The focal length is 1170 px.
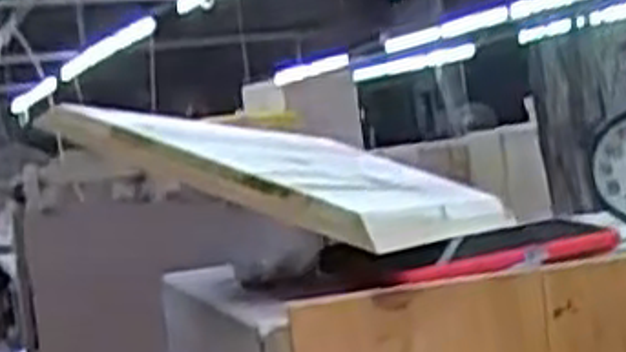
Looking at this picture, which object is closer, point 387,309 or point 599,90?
point 387,309

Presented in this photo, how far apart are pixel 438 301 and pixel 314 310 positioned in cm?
6.7

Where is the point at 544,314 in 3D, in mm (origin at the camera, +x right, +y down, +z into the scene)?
(127, 76, 635)

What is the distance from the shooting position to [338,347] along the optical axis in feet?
1.986

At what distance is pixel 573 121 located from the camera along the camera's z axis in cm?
200.2

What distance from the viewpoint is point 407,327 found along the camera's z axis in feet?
2.014

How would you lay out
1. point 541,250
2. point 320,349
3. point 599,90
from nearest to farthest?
1. point 320,349
2. point 541,250
3. point 599,90

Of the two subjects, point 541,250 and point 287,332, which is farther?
point 541,250

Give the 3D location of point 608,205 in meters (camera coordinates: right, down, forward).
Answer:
(0.241, 0.024, 0.941)

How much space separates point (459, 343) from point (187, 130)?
0.256 metres

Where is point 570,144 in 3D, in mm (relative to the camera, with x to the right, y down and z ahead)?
(448, -54, 2017)

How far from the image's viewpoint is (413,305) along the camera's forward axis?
0.618 metres

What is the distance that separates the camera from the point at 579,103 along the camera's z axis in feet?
6.497

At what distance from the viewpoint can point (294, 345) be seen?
0.612m

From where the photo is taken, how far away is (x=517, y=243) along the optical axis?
759 millimetres

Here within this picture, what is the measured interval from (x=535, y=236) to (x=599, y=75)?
130.9 centimetres

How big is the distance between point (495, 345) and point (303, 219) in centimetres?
13.1

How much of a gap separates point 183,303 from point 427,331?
29.2 centimetres

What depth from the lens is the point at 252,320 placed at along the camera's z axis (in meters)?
0.663

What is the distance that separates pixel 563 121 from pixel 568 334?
1387mm

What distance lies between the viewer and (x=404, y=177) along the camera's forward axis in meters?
0.967

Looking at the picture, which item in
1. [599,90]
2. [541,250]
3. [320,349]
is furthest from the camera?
[599,90]

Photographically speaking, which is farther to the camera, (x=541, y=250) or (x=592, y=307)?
(x=541, y=250)
